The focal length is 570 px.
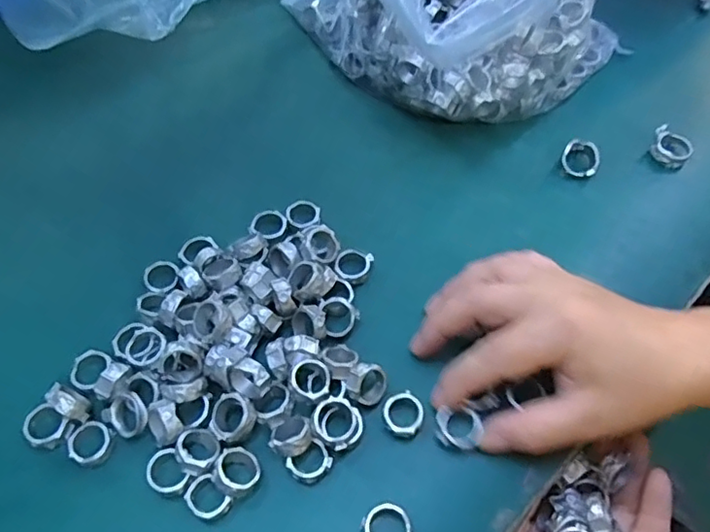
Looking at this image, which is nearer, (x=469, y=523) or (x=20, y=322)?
(x=469, y=523)

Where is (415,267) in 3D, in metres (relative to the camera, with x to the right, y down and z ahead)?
(0.038, 0.001, 0.358)

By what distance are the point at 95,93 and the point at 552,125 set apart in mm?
345

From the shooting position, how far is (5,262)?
347 millimetres

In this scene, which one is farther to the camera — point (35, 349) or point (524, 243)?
point (524, 243)

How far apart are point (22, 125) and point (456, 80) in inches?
12.23

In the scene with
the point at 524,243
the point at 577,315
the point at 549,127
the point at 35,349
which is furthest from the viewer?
the point at 549,127

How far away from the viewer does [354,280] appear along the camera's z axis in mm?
340

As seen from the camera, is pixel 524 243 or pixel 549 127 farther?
pixel 549 127

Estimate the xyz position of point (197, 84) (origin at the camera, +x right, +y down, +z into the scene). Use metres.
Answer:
(-0.123, -0.142, 0.445)

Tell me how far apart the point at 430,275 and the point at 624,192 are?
0.496ft

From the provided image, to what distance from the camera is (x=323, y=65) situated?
45.8 centimetres

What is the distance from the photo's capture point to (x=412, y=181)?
389mm

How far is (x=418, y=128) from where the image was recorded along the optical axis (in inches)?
16.49

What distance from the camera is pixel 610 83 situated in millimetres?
441

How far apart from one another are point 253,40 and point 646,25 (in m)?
0.333

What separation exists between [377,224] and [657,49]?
29.2 centimetres

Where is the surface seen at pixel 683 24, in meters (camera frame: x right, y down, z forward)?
(0.278, -0.204, 0.482)

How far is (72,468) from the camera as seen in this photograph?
28.3 cm

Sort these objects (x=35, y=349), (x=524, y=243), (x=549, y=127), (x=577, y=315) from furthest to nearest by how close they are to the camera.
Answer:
1. (x=549, y=127)
2. (x=524, y=243)
3. (x=35, y=349)
4. (x=577, y=315)

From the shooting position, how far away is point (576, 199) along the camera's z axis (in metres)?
0.384

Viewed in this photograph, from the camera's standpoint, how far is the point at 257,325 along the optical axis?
12.27 inches

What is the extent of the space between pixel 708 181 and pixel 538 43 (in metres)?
0.150
